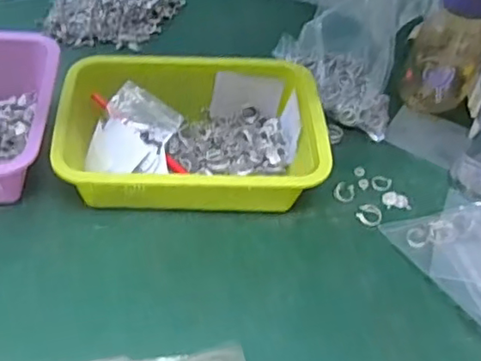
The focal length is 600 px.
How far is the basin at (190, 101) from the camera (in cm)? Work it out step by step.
Endpoints: (51, 131), (330, 140)
Actual size: about 30.1 cm
Apparent size = sqrt((330 - 51)^2 + (140 - 131)^2) = 279 px
Depth = focal length * actual size / apparent size = 600 * 30.1 / 279 = 64.7 cm
